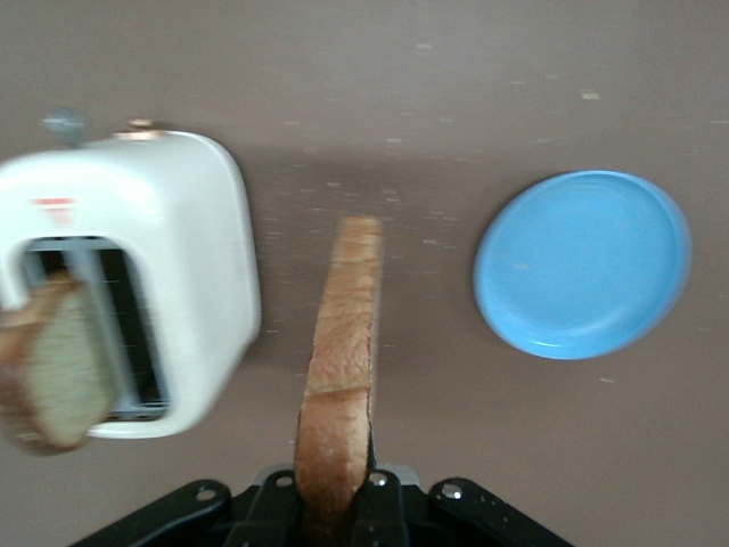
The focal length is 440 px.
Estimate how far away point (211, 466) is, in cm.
56.8
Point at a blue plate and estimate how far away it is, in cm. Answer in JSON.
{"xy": [581, 264], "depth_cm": 44.5}
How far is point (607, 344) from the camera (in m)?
0.460
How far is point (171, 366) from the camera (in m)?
0.316
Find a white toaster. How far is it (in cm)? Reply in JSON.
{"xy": [195, 228], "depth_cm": 32.2}
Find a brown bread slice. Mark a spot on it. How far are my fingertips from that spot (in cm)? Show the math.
Where the fingertips would meet: pixel (340, 445), depth ≈ 16.4 cm
Brown bread slice: pixel (342, 331), depth ≈ 14.7 cm
Forward = object depth − fingertip depth = 14.7 − 16.4 = -1.7 cm
Right of the fingertips ≈ 0.2 cm
Down from the fingertips ≈ -4.5 cm
Straight-line distance = √(forward² + right² + down²) = √((-1.7)² + 0.2² + (-4.5)²) = 4.8 cm
